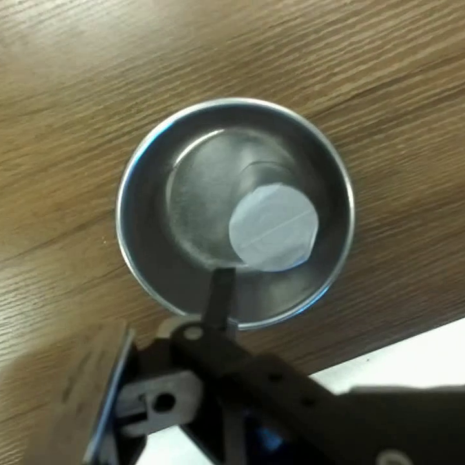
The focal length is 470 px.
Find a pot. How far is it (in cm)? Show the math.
Pixel: (145, 216)
Endpoints: (120, 183), (352, 239)
Span in the image = √((352 - 120)² + (239 - 183)²) = 239 px
True span ≈ 13.1 cm
Distance from the camera = focal length · true span / span in the image = 470 · 13.1 / 239 = 25.8 cm
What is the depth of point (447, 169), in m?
0.28
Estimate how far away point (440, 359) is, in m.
0.32
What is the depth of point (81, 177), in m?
0.27
